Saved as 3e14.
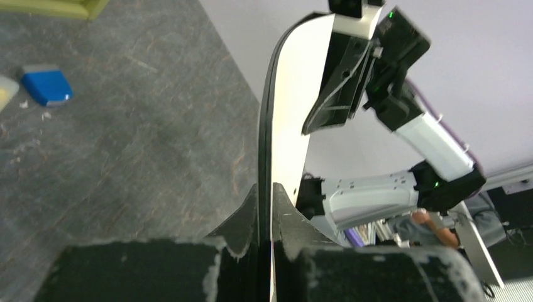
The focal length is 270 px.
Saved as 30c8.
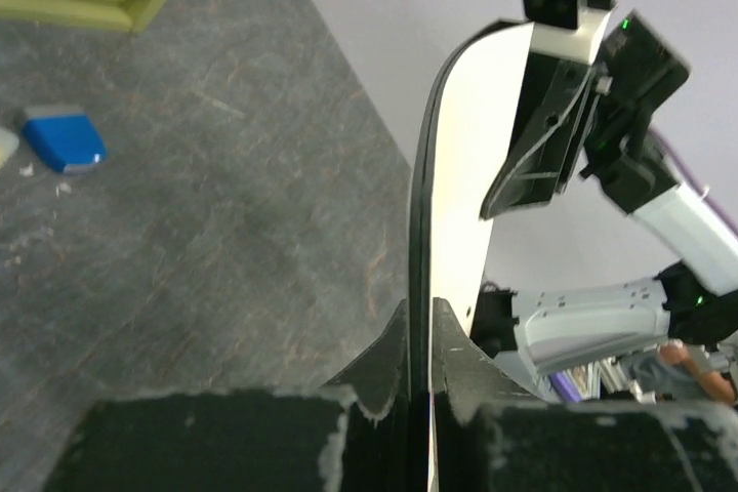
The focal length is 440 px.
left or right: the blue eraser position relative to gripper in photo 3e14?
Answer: left
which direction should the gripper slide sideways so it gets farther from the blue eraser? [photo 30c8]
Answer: right
